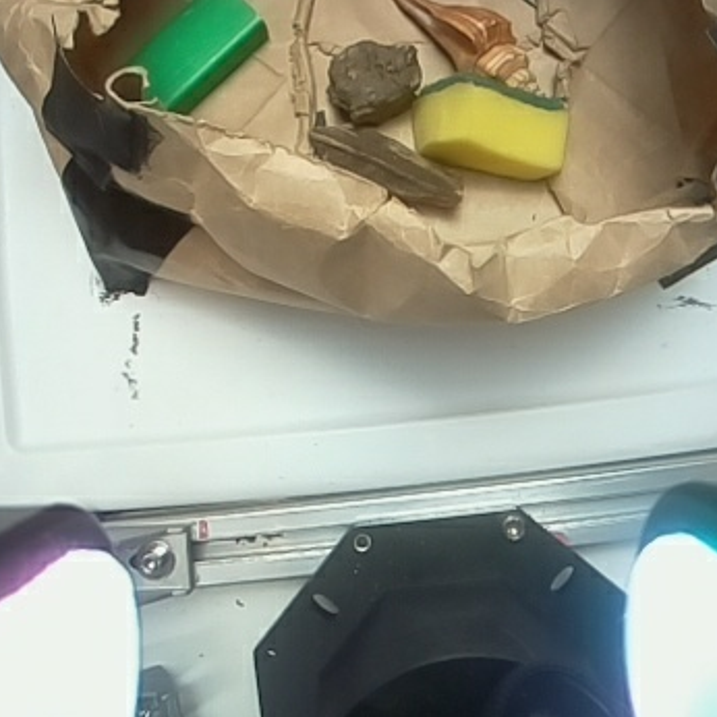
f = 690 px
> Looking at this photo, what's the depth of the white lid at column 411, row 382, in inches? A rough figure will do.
11 in
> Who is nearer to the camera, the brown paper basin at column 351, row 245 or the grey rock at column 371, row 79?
the brown paper basin
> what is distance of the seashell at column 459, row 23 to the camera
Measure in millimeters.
274 mm
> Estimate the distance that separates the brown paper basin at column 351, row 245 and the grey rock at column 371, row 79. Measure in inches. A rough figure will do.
5 in
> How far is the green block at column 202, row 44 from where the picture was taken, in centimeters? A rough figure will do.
28 cm
